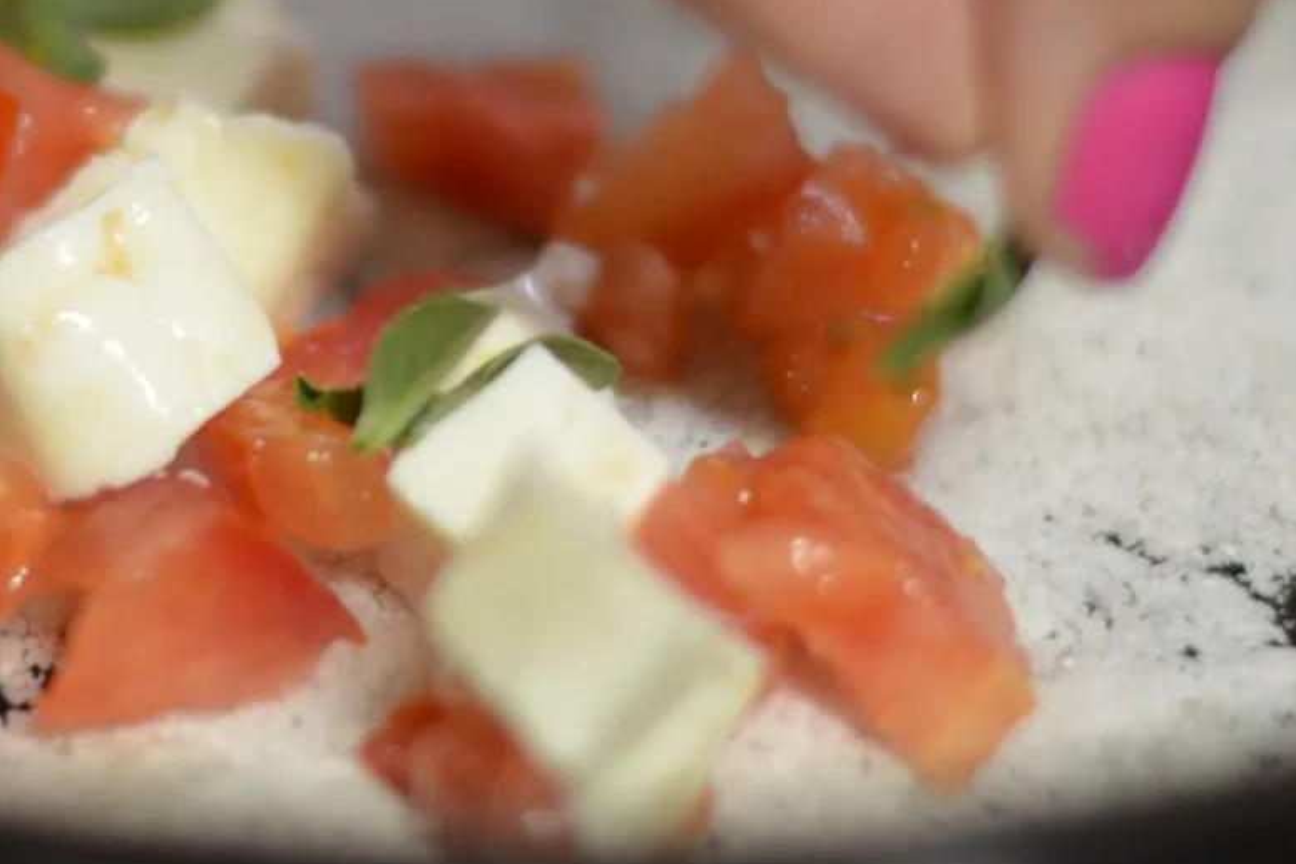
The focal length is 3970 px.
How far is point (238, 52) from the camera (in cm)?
26.5
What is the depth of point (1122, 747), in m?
0.226
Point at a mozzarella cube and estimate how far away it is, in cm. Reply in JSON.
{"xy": [591, 659], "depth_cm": 20.7}
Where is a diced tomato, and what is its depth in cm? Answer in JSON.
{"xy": [852, 595], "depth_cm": 22.4}
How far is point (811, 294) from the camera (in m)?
0.244
